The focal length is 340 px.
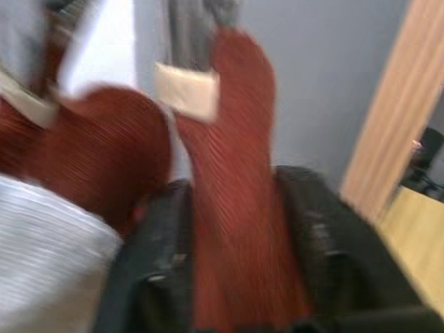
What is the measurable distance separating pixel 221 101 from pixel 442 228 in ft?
1.187

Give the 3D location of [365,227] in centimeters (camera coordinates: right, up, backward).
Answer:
(3.0, -1.3, -7.2)

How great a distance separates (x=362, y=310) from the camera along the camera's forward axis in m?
0.067

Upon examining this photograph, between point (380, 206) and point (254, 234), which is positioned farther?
point (380, 206)

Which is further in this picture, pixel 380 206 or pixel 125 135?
pixel 380 206

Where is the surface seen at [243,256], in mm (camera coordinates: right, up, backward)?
(5, -21, -77)

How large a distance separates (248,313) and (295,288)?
1.3cm

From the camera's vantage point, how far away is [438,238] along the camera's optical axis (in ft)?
1.107

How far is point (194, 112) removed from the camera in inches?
3.21

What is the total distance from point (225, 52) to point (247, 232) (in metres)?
0.042

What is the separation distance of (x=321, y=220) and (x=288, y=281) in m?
0.018

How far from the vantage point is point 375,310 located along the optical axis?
67 millimetres

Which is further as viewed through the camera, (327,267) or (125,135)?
(125,135)

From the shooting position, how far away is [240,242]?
3.05 inches

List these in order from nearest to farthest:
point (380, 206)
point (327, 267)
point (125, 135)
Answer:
point (327, 267) < point (125, 135) < point (380, 206)

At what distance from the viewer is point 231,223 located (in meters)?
0.078

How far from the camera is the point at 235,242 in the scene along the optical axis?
7.8 cm

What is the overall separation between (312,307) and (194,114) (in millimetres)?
52

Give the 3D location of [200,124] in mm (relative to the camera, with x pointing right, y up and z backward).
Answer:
(-5, 10, -81)

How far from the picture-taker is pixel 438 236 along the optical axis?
13.37 inches

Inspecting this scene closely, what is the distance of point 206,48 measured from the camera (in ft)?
0.255

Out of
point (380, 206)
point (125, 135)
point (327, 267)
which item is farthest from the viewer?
point (380, 206)

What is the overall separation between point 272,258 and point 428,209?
364 millimetres
